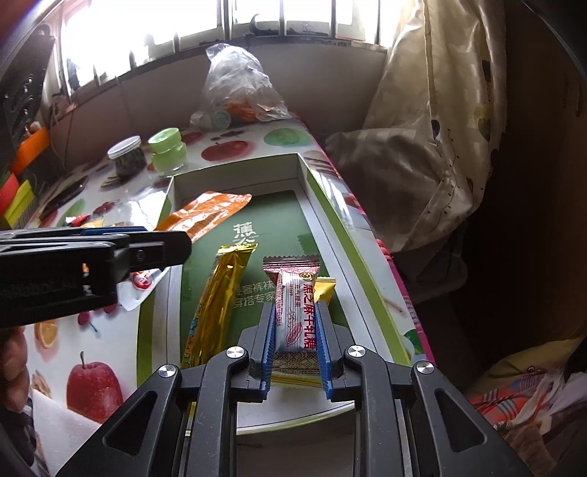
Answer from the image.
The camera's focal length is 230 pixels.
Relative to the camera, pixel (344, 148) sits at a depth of 55.1 centimeters.
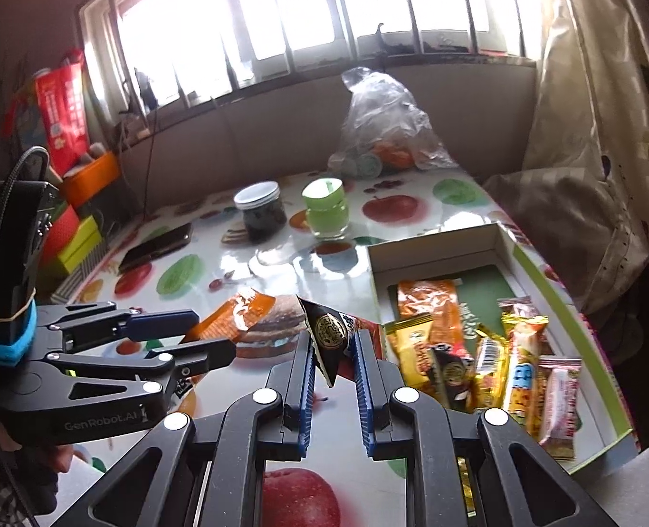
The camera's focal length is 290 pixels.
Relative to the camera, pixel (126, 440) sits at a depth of 19.2 centimeters.
